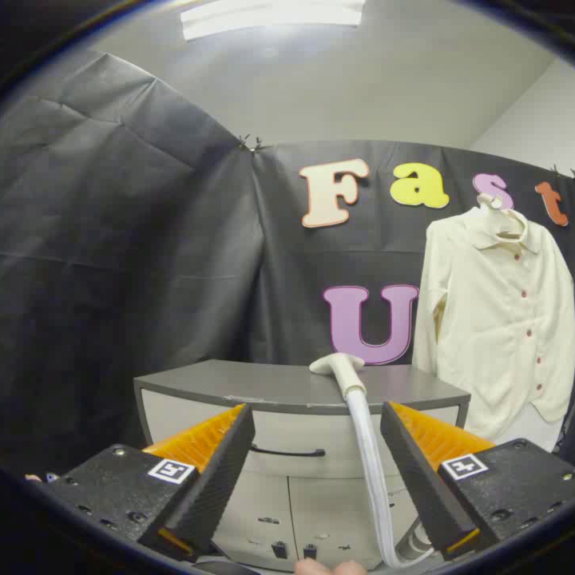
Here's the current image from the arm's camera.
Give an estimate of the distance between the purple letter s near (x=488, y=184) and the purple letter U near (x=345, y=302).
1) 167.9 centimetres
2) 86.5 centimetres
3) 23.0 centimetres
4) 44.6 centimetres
2) 86.5 centimetres
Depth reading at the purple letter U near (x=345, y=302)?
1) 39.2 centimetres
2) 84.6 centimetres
2) 84.6 centimetres
